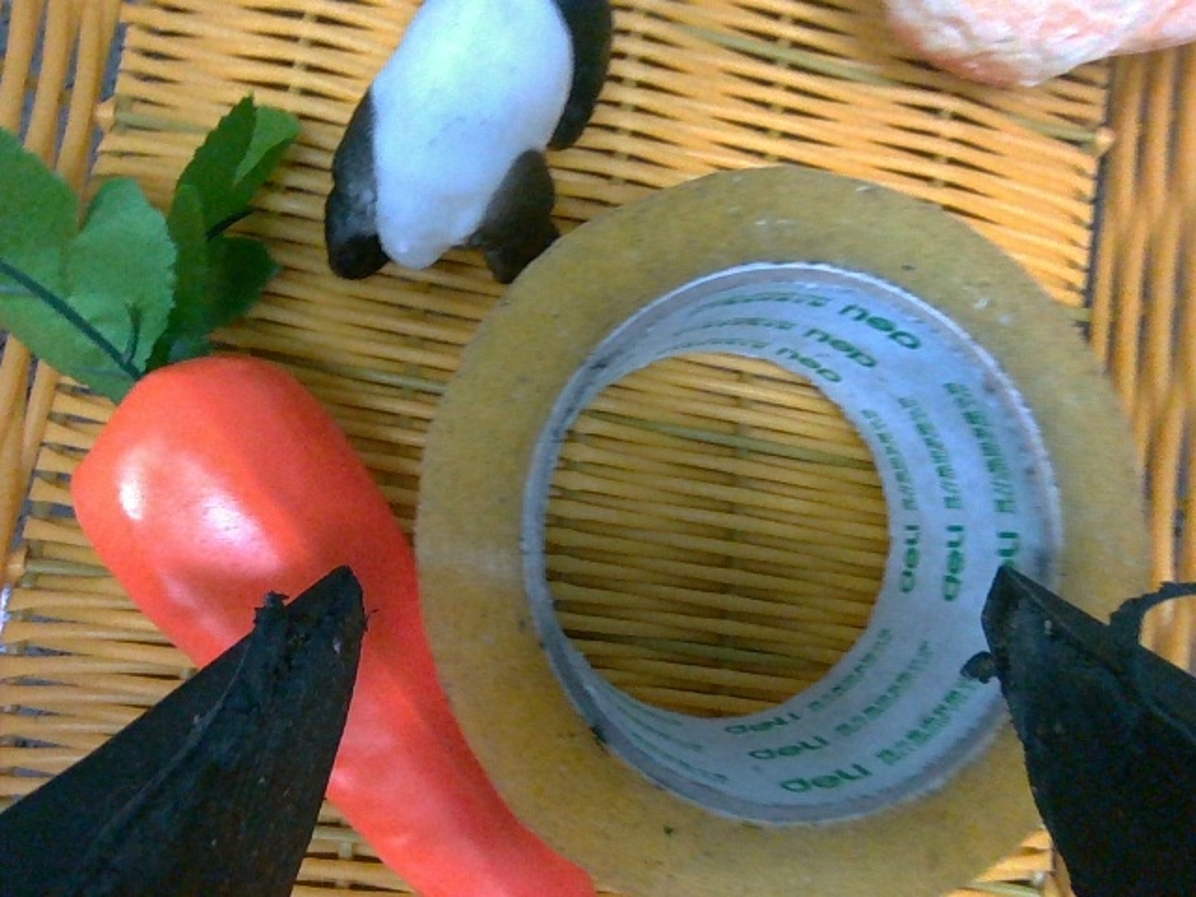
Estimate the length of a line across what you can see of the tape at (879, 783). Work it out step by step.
True span ~ 10.9 cm
Opposite edges: (417, 535), (1144, 527)
Apparent span = sqrt((1144 - 417)**2 + (535 - 527)**2) = 727 px
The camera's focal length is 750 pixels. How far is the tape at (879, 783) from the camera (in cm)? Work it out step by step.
Distance from the camera = focal length * true span / apparent span = 750 * 10.9 / 727 = 11.2 cm
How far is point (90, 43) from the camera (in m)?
0.15
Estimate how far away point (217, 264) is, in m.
0.14
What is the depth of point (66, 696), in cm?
13.7
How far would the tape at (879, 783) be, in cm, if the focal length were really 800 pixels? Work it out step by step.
Distance from the camera = focal length * true span / apparent span = 800 * 10.9 / 727 = 12.0 cm
